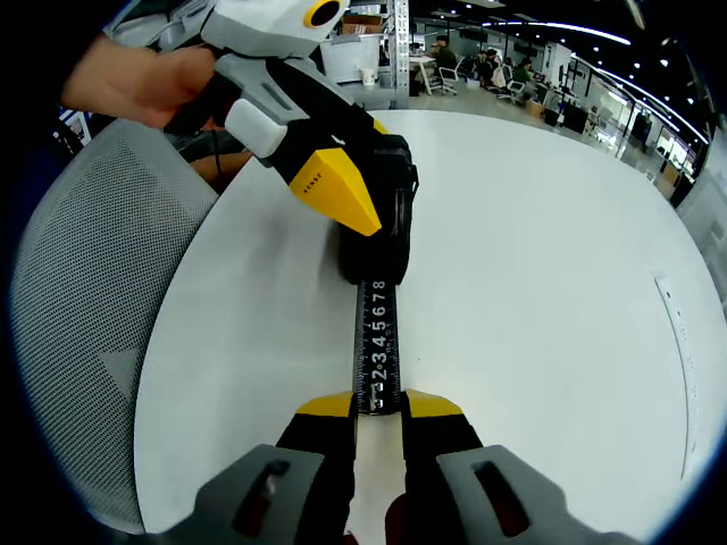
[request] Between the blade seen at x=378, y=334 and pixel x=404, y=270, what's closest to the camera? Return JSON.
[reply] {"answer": "blade seen at x=378, y=334"}
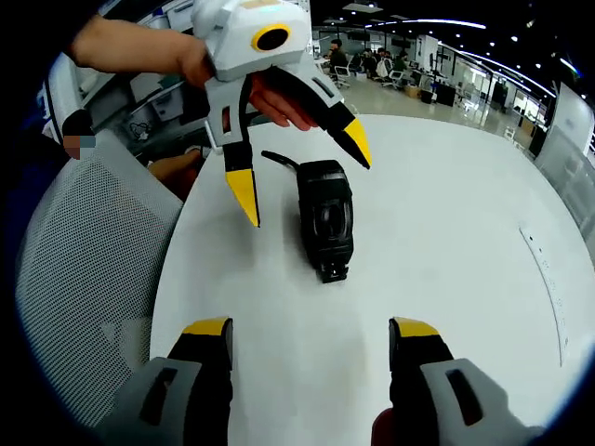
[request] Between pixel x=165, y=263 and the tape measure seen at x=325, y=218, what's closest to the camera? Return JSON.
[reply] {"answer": "tape measure seen at x=325, y=218"}
